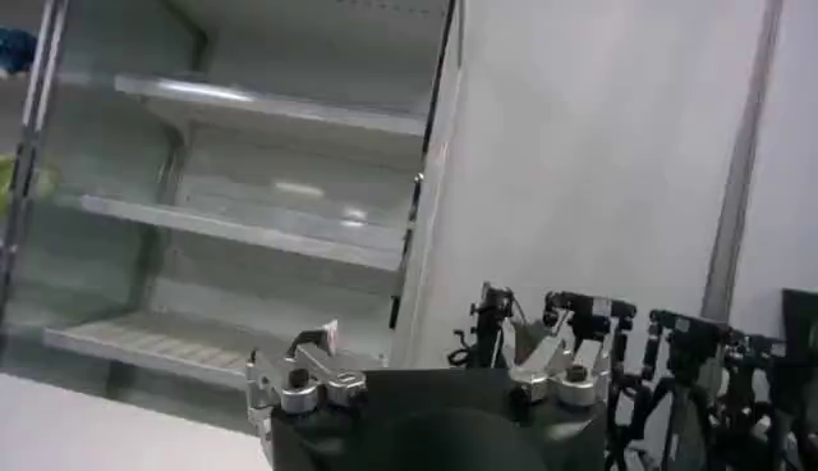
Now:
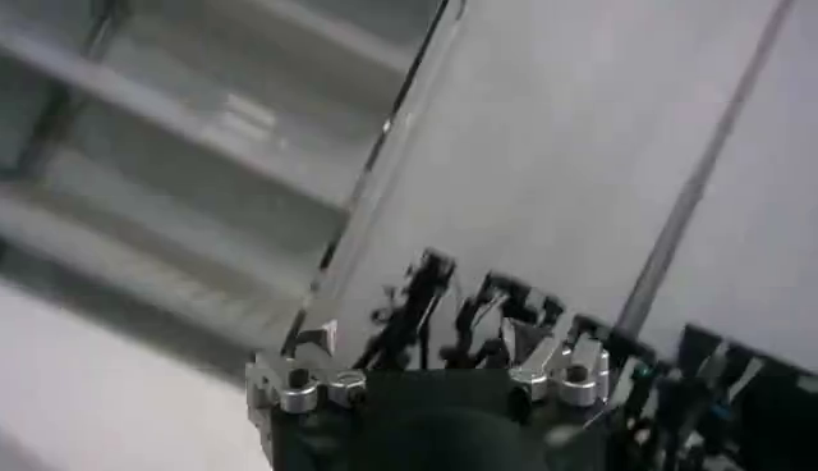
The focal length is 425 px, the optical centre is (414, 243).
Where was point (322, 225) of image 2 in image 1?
[383, 287]
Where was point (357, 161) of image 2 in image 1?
[401, 220]
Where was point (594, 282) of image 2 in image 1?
[664, 275]
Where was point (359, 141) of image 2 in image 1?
[399, 203]
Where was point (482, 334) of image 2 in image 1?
hidden
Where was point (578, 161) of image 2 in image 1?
[611, 163]
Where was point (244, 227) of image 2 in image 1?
[317, 306]
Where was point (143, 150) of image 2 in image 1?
[221, 261]
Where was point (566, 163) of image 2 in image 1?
[600, 168]
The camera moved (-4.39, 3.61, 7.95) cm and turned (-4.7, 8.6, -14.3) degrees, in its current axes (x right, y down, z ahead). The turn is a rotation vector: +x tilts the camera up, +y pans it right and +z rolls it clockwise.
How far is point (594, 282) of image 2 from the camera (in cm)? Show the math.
Same point in image 1: (664, 275)
Lens distortion: small
Corrected for the turn = (664, 275) rotated by (4.7, -8.6, 14.3) degrees = (574, 288)
Shift in x = 574 - 594 = -20 px
Pixels from centre = 574 - 414 = 160 px
Depth = (focal length · move right - pixels from centre · move ahead) / shift = (425 · (-4.39) - 160 · 7.95) / (-20) = (-1865.75 - 1272) / (-20) = -3137.75 / (-20) = 156.9 cm
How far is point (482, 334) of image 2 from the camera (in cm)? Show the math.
Same point in image 1: hidden, so can't triangulate
Depth ≈ 112.1 cm
